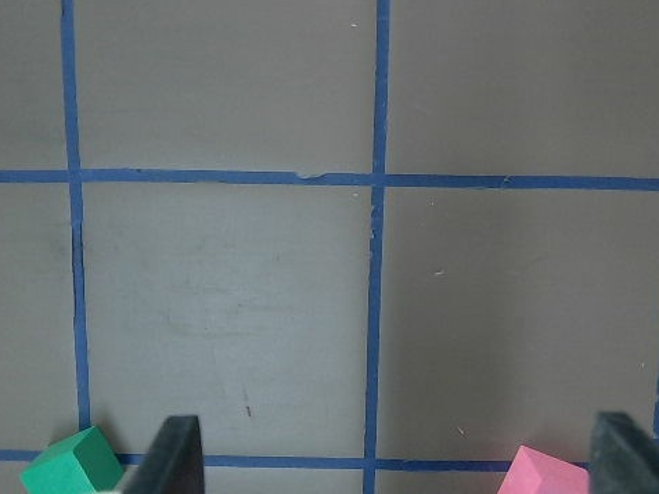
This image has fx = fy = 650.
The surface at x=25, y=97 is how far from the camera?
0.507 metres
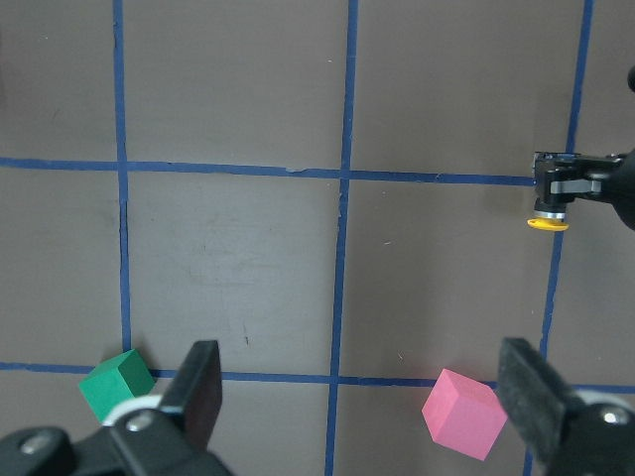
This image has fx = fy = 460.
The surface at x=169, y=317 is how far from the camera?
0.522 metres
